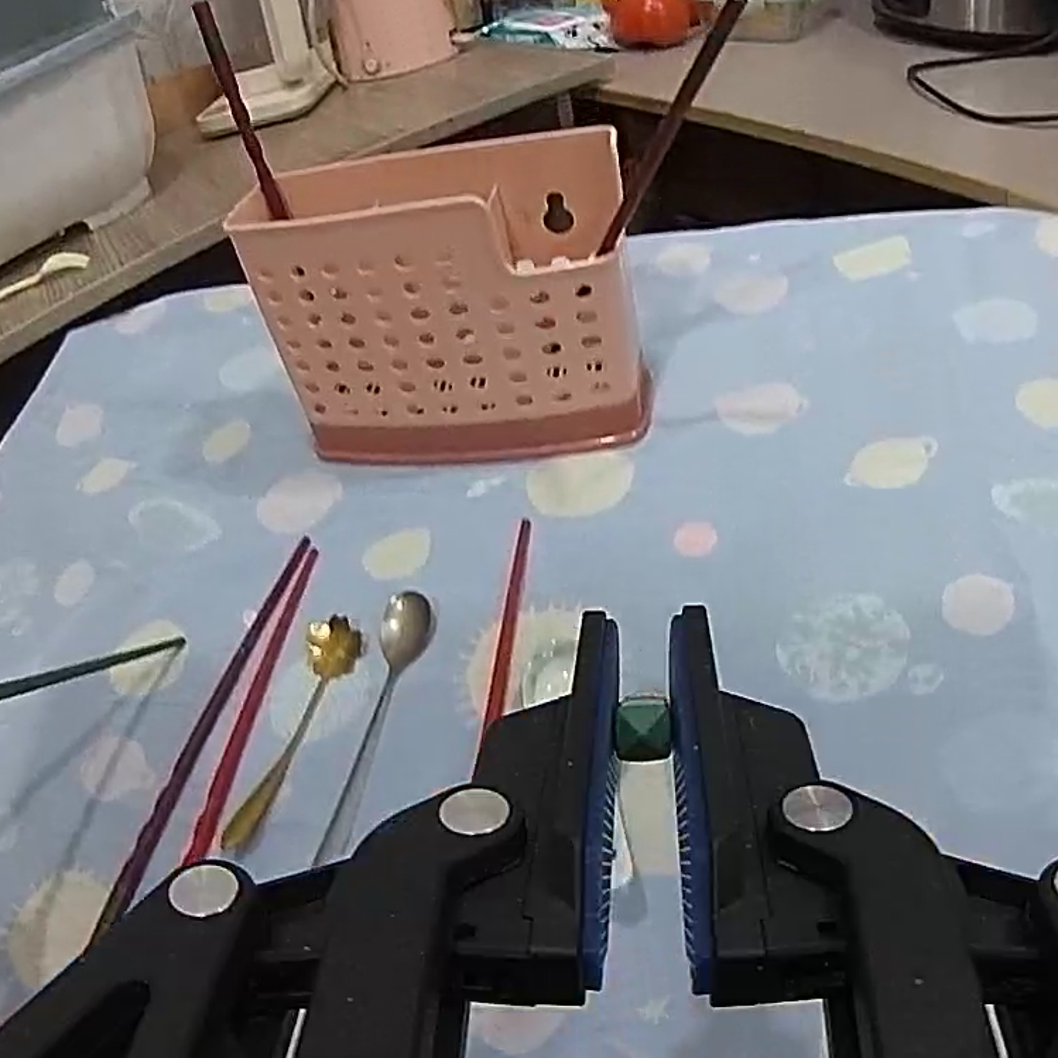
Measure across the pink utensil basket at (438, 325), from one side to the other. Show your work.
Physical size ~ 15.9 cm
Edge pixels: (416, 152), (459, 460)
Size in the image = sqrt((459 - 416)**2 + (460 - 152)**2) = 311 px
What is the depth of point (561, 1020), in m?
0.230
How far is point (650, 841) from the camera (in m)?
0.281
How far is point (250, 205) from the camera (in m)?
0.405
